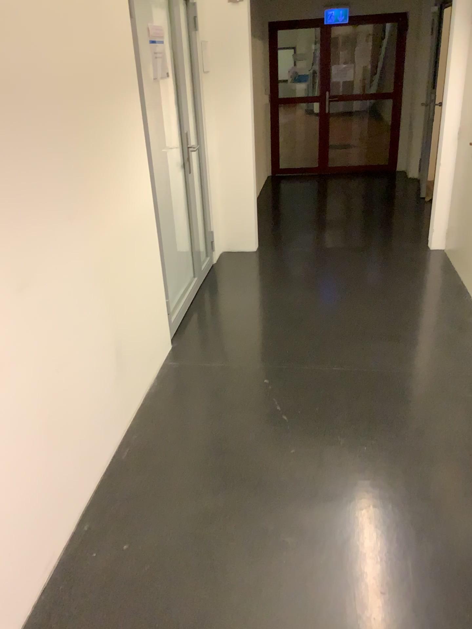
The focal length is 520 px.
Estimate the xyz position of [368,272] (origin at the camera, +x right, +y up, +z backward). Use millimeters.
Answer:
(1052, 274, -4117)

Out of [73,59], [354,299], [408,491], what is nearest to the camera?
[73,59]

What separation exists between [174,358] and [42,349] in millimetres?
1379

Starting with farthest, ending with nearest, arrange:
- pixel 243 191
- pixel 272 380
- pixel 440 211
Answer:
pixel 243 191, pixel 440 211, pixel 272 380

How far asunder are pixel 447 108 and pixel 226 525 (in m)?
3.51

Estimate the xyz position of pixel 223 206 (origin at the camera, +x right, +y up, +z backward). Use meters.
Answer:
(-0.10, 0.88, -4.54)

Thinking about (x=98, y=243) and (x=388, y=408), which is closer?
(x=98, y=243)

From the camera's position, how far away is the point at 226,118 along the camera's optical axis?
4246 millimetres

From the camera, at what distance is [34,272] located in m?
1.67

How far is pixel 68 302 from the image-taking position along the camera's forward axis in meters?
1.90

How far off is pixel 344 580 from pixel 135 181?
1.93 m

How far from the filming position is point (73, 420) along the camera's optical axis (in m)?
1.96

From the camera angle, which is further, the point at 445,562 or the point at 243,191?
the point at 243,191

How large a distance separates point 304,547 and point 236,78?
355 cm

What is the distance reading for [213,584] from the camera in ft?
5.63

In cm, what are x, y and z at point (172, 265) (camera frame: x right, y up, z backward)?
(-41, 28, -344)

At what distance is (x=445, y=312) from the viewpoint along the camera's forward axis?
134 inches

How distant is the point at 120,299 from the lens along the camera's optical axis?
2.44 metres

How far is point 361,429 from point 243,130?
2.87 metres

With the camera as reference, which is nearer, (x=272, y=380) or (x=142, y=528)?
(x=142, y=528)

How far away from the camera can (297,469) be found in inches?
85.9

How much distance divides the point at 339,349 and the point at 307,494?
1.18 meters

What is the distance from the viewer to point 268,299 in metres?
3.75
